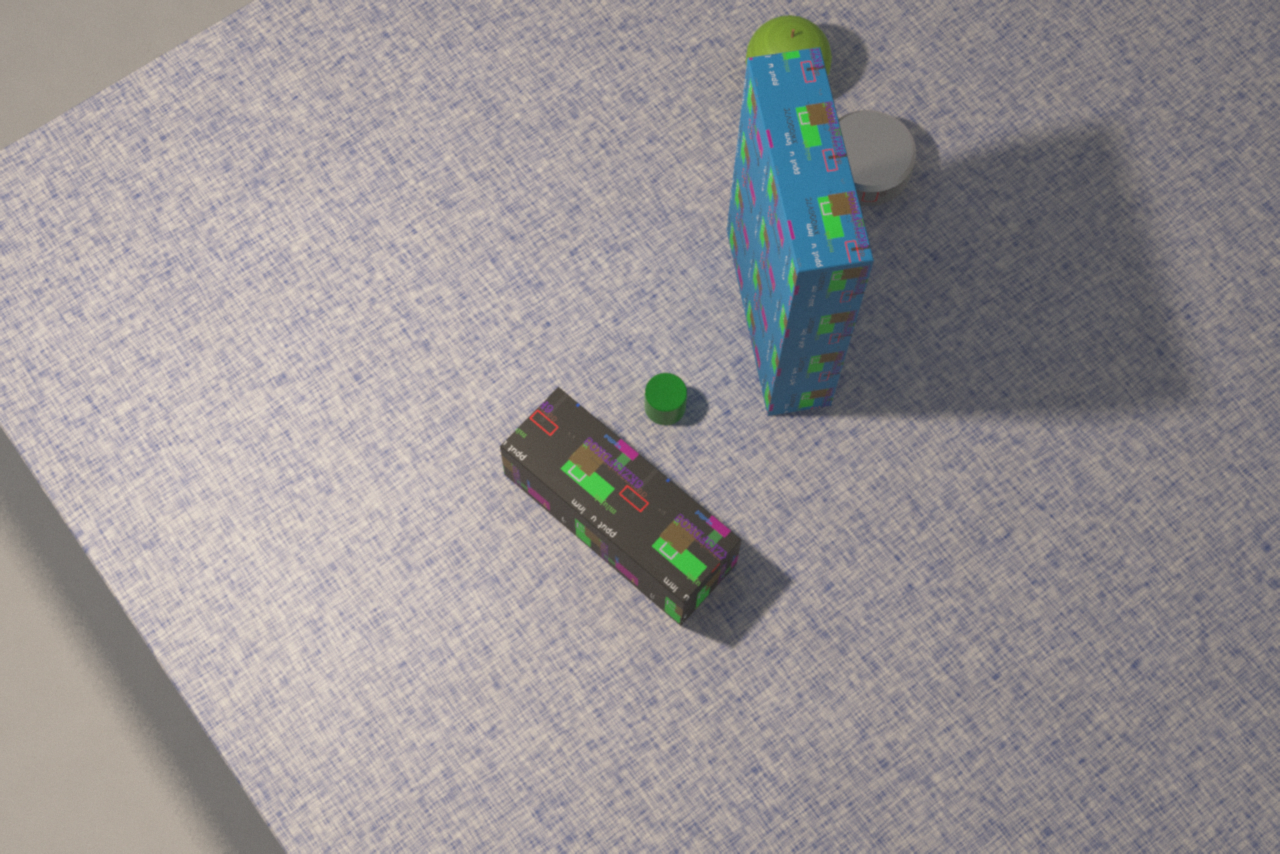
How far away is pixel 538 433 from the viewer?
1498 mm

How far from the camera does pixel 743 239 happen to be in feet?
5.10

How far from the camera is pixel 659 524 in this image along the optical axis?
4.824ft

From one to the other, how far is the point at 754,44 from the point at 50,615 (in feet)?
3.73

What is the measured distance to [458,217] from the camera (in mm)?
1649

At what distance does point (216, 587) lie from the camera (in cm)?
152.0

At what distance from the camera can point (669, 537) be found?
57.73 inches

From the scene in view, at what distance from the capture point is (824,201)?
133.9 cm

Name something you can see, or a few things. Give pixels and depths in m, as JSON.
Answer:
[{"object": "cylinder", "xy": [665, 398], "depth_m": 1.551}, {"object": "can", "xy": [878, 155], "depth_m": 1.639}]

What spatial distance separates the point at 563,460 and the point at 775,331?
0.666 ft

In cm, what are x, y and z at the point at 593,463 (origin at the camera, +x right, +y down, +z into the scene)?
(-3.8, 3.0, 148.9)

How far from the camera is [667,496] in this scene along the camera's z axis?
4.852ft

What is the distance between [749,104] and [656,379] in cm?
26.6

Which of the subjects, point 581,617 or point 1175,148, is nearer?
point 581,617

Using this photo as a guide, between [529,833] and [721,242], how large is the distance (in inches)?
21.79

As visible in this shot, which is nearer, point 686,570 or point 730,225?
point 686,570

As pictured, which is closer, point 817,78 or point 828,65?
point 817,78

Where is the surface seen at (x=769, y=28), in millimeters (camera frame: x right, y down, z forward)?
(118, -362, 1648)
